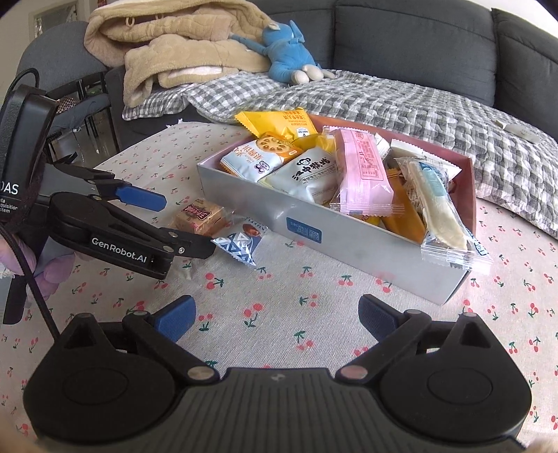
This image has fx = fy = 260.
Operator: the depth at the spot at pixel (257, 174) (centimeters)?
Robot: 22.8 cm
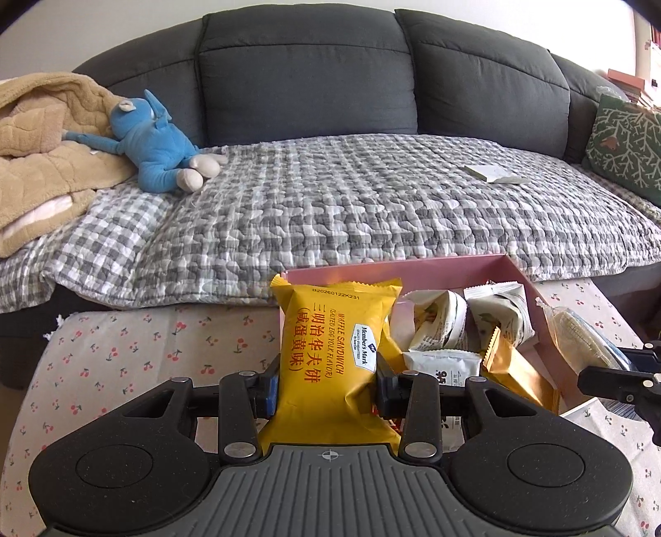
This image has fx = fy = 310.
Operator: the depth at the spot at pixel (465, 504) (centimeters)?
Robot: 4.3 cm
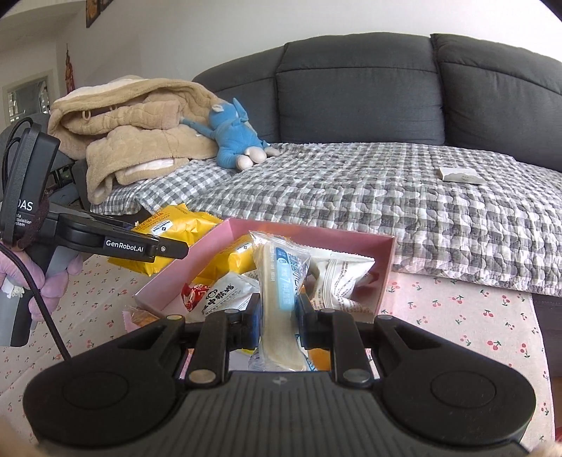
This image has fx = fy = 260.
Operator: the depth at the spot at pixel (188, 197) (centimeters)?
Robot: 60.0 cm
